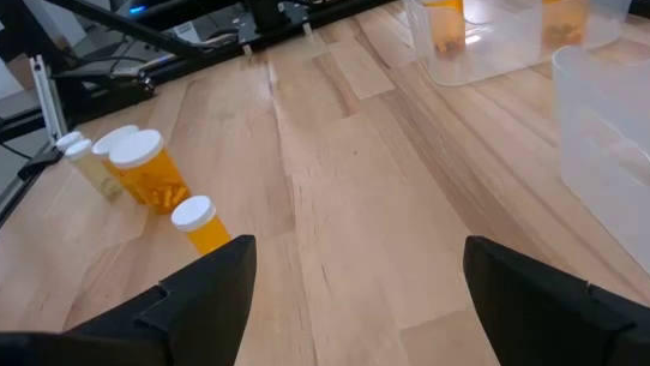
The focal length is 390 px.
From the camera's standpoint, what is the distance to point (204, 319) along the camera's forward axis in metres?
0.072

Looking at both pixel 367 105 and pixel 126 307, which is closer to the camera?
pixel 126 307

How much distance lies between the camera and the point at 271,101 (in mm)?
487

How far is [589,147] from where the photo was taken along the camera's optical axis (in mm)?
211

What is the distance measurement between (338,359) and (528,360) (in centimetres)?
14.3

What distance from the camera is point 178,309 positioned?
65 mm

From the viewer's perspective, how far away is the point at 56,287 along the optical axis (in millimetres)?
324

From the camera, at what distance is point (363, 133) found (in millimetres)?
368

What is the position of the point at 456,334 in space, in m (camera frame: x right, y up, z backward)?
(0.067, -0.077, -0.197)

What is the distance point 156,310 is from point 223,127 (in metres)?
0.424

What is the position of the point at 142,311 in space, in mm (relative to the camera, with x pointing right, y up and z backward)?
(-30, -21, -64)

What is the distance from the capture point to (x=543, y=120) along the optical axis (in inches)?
12.05

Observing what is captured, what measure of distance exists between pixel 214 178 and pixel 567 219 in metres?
0.299

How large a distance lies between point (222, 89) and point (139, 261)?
0.325 m

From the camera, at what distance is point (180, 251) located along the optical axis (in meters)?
0.313

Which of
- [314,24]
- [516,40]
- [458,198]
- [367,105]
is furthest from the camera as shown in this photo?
[314,24]

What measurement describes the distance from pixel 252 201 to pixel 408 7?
27.9cm

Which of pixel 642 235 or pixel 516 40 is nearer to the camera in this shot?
pixel 642 235

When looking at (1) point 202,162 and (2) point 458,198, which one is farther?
(1) point 202,162

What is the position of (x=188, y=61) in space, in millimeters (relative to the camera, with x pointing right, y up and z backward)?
(-233, 208, -671)

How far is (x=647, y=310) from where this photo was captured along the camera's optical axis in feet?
0.212

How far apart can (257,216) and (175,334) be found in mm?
258

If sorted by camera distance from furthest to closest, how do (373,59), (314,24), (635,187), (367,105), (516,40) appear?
(314,24) → (373,59) → (367,105) → (516,40) → (635,187)
